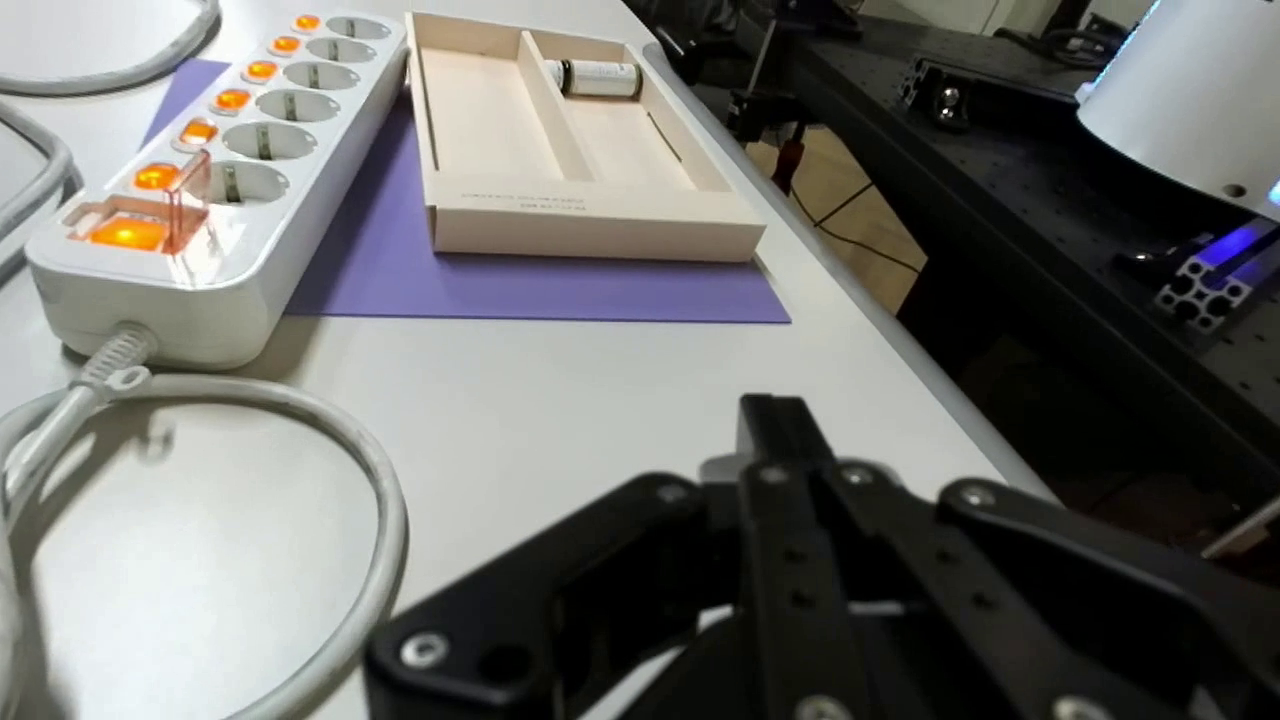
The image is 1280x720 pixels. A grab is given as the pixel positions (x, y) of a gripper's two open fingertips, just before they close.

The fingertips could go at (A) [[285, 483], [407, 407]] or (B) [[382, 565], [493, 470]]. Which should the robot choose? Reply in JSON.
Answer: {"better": "A", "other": "slips"}

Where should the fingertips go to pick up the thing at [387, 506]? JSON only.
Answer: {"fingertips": [[316, 466], [392, 428]]}

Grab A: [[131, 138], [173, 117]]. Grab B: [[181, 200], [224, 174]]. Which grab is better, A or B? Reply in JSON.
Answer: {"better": "B", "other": "misses"}

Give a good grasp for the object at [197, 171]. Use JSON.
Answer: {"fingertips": [[168, 201], [224, 171]]}

